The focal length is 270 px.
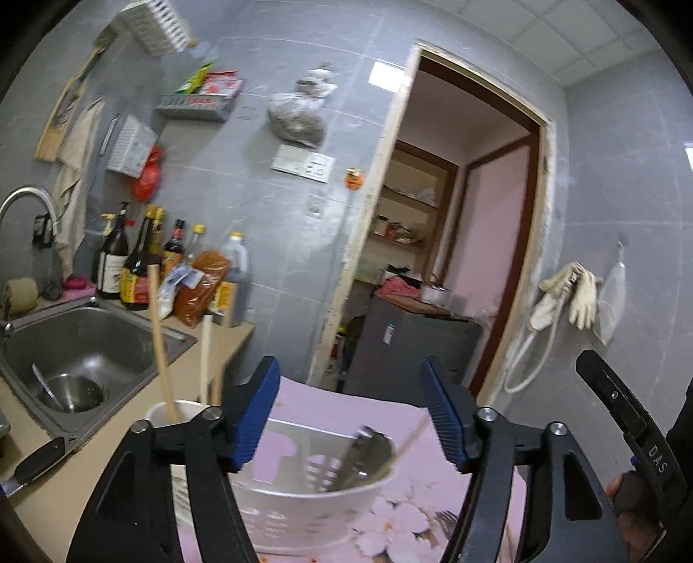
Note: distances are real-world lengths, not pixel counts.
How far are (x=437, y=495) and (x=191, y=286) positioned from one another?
664mm

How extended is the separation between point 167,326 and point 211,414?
0.577m

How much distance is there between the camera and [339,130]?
69.9 cm

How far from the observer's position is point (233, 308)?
650 millimetres

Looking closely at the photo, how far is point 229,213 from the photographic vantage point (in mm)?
696

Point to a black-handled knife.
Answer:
(34, 466)

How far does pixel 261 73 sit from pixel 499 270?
4.664ft

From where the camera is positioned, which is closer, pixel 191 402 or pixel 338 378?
pixel 191 402

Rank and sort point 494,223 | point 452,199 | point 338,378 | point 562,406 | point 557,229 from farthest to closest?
1. point 452,199
2. point 338,378
3. point 494,223
4. point 557,229
5. point 562,406

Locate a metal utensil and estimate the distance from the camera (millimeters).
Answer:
(359, 454), 188 millimeters

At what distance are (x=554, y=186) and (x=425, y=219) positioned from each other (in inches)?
52.81

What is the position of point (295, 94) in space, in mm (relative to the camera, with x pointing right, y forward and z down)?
(-151, 595, -567)

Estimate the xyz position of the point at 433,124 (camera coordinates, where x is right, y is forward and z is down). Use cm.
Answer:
(70.6, 179.2, -138.2)

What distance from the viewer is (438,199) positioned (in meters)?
2.013

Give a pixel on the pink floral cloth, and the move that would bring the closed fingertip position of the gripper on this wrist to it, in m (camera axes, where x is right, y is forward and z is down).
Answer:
(433, 497), offset (0.114, 0.132, 0.240)

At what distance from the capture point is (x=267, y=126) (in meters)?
0.667

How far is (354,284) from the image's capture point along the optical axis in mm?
2089

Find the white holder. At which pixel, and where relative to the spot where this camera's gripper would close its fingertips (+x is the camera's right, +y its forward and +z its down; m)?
(302,510), offset (-0.030, 0.001, 0.111)

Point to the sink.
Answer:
[87, 328]

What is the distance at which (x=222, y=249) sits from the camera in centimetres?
65.7

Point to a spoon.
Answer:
(43, 385)

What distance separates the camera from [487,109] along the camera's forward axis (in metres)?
1.313

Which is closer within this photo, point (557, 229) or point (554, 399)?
point (554, 399)
